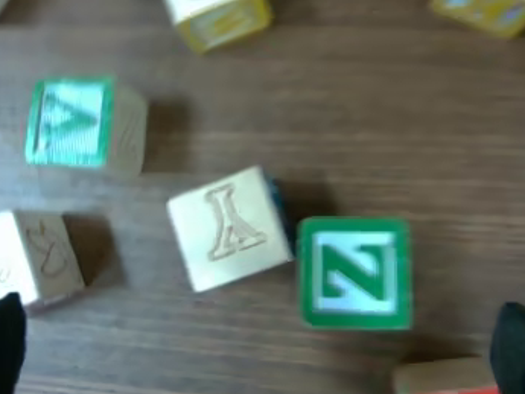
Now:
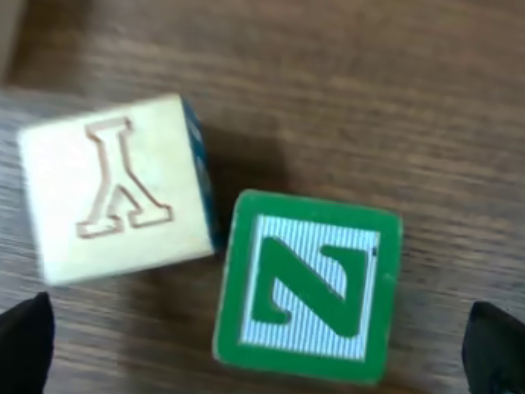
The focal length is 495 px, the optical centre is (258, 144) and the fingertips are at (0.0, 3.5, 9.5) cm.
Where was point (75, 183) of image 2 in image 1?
[204, 227]
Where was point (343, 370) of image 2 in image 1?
[383, 322]
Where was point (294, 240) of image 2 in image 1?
[340, 245]
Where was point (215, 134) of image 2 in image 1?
[284, 185]
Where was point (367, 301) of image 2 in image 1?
[392, 277]
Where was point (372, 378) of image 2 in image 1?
[402, 325]
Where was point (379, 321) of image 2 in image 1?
[403, 289]
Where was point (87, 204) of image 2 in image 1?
[212, 240]
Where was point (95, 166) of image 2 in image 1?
[214, 216]
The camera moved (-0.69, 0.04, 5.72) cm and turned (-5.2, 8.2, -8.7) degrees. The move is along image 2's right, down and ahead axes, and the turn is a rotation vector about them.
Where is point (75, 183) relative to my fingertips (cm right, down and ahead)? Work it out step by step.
Same point in image 1: (204, 227)
Lens distortion: small
Corrected for the turn = (204, 227) rotated by (5.2, -8.2, 8.7) degrees = (123, 168)
Disparity in x = 123 − 75 = 48 px
Pixels from centre = 123 − 258 = -135 px
Depth = (focal length × move right − pixels from centre × move ahead) ÷ disparity = (495 × (-0.69) − (-135) × 5.72) ÷ 48 = (-341.55 − (-772.2)) ÷ 48 = 430.65 ÷ 48 = 9.0 cm
Right of the camera = (x − centre x) × depth ÷ focal length = (75 − 258) × 9.0 ÷ 495 = -3.3 cm
Down from the camera = (y − centre y) × depth ÷ focal length = (183 − 144) × 9.0 ÷ 495 = 0.7 cm
Offset = (right, down, depth) − fingertips = (-3.3, 0.7, 9.0) − (0.0, 3.5, 9.5) = (-3.3, -2.8, -0.5) cm
If I closed now, would that point be between the fingertips? no
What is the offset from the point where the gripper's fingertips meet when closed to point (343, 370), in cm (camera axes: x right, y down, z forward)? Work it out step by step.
Same point in image 1: (383, 322)
Lens distortion: small
Corrected for the turn = (383, 322) rotated by (5.2, -8.2, 8.7) degrees = (284, 280)
Disparity in y = 280 − 370 = -90 px
Pixels from centre = 280 − 144 = 136 px
Depth = (focal length × move down − pixels from centre × move ahead) ÷ disparity = (495 × 0.04 − 136 × 5.72) ÷ (-90) = (19.8 − 777.92) ÷ (-90) = -758.12 ÷ (-90) = 8.4 cm
Right of the camera = (x − centre x) × depth ÷ focal length = (343 − 258) × 8.4 ÷ 495 = 1.4 cm
Down from the camera = (y − centre y) × depth ÷ focal length = (370 − 144) × 8.4 ÷ 495 = 3.8 cm
Offset = (right, down, depth) − fingertips = (1.4, 3.8, 8.4) − (0.0, 3.5, 9.5) = (1.4, 0.3, -1.1) cm
If I closed now, would that point be between the fingertips? yes
